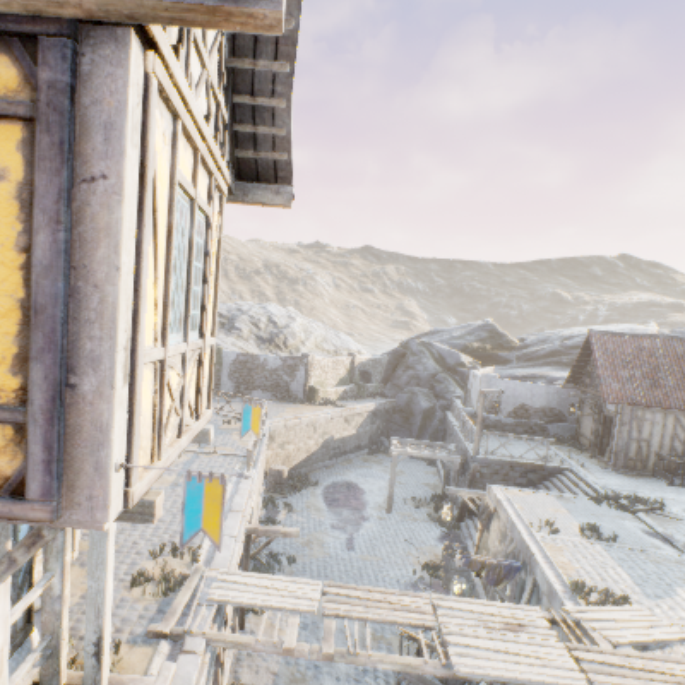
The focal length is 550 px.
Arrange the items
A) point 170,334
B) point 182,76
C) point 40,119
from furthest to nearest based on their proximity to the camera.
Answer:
point 170,334
point 182,76
point 40,119

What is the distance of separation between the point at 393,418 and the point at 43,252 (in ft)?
122

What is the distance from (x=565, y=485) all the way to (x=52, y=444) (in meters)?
23.1

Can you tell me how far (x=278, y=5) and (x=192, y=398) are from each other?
160 inches

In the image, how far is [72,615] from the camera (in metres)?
8.80

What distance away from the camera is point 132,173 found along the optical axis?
3.40m

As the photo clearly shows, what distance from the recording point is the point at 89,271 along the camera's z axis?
326 cm

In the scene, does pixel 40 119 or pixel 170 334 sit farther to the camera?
pixel 170 334

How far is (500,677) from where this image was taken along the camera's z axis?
8.22 metres

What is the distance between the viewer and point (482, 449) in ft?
86.7

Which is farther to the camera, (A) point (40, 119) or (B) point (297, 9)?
(B) point (297, 9)

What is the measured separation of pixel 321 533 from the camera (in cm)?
2219

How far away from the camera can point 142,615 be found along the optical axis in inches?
357

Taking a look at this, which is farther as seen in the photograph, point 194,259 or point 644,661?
point 644,661

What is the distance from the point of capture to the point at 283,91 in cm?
676

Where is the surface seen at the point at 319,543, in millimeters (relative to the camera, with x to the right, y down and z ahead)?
(-975, 8000, 21117)

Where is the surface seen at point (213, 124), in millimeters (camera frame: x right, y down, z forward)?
(-1344, -2206, 5667)

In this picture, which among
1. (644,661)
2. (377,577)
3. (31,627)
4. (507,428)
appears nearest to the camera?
(31,627)

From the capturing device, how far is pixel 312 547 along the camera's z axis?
68.0 feet

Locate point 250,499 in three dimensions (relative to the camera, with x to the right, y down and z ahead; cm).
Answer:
(-278, 472, 1589)

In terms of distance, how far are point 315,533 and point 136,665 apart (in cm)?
1484

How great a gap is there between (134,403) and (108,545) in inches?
158

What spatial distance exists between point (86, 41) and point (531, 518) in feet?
56.1
